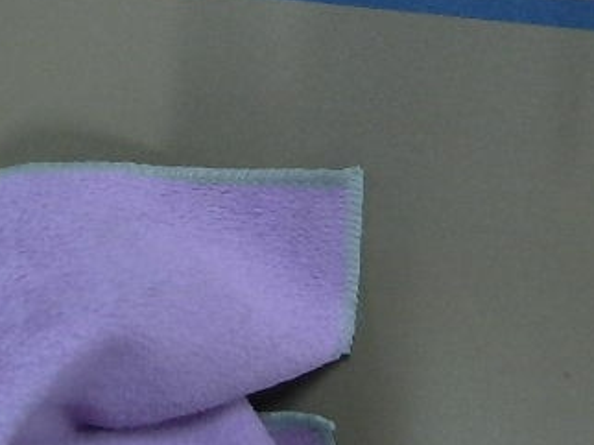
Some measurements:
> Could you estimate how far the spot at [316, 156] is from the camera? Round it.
approx. 29 cm
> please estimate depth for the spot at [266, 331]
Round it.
approx. 26 cm
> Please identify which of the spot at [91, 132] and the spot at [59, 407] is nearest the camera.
the spot at [59, 407]
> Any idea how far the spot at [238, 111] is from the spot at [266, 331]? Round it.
approx. 8 cm
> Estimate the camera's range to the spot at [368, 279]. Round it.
approx. 29 cm
